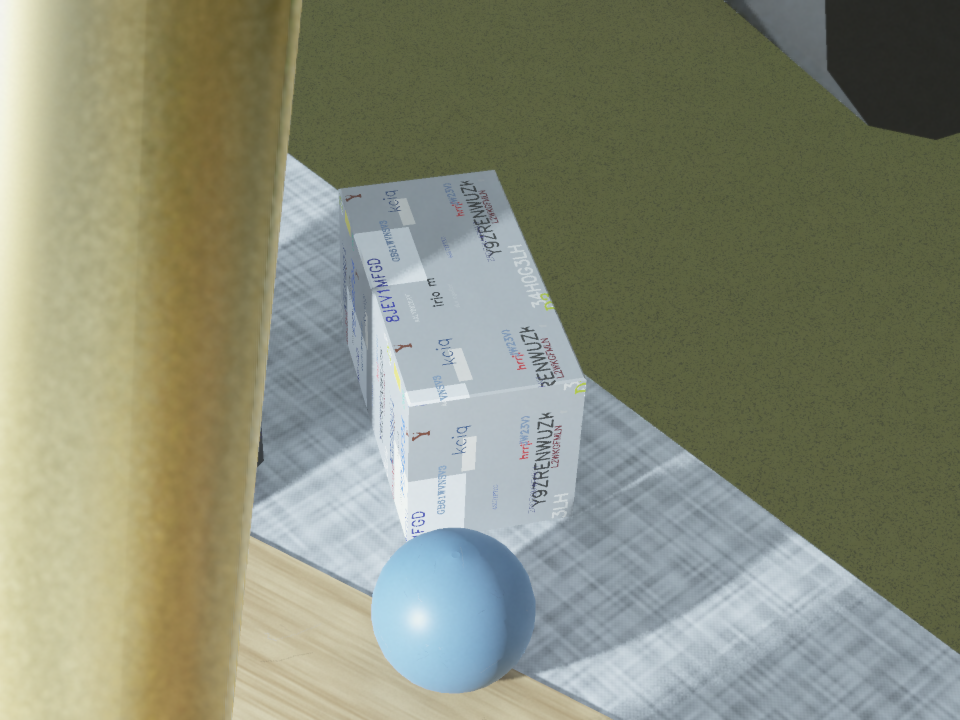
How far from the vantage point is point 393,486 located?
26.85 inches

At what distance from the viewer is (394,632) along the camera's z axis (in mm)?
588

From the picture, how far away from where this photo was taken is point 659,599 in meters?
0.654

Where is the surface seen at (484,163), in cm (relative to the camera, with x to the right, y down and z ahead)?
(0.5, -22.3, 199.6)

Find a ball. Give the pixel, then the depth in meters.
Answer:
(453, 610), 0.580 meters

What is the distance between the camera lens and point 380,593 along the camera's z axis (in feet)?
1.957

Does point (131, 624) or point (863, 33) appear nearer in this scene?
point (863, 33)

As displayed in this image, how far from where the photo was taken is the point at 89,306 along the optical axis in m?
0.267

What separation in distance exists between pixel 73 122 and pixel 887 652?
46.5 cm

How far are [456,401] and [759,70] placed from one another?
5.308 ft

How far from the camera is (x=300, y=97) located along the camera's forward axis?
2.080m

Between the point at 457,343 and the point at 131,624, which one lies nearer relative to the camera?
the point at 131,624

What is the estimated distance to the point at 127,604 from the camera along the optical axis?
1.014ft

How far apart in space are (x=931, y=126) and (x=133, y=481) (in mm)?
145

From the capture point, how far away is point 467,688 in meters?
0.595

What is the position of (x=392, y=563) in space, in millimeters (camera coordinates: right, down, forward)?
(-30, 69, 599)

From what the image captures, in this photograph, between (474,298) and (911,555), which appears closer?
(474,298)

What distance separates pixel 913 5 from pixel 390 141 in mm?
1768
